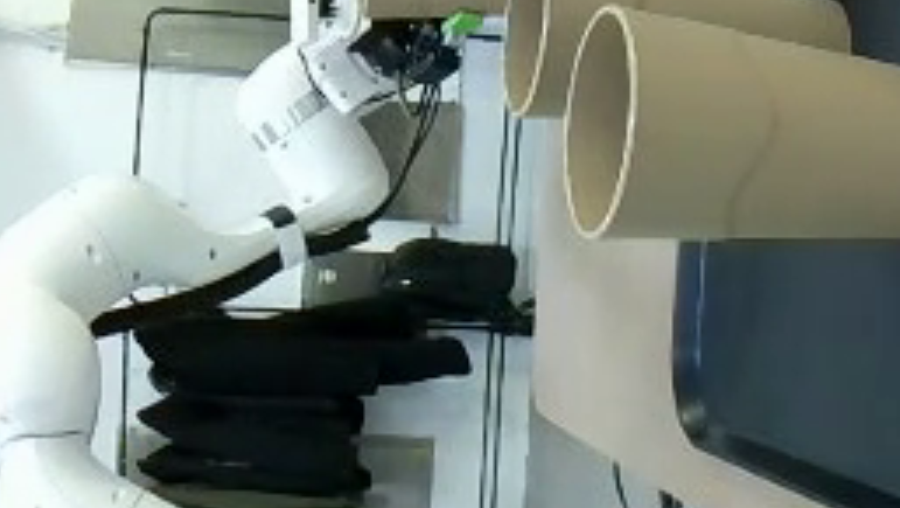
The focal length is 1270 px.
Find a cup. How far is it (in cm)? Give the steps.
Location: (709, 131)
Endpoints: (775, 235), (782, 43)
Span in the image = √((782 − 775)² + (235 − 43)²) = 192 px
Real span ≈ 7.1 cm
Distance = focal length × real span / span in the image = 1270 × 7.1 / 192 = 47.0 cm
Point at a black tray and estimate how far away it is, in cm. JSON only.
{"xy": [831, 359], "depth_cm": 61.6}
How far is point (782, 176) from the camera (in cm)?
45.1
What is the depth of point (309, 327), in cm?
395.3
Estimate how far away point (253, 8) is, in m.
4.10
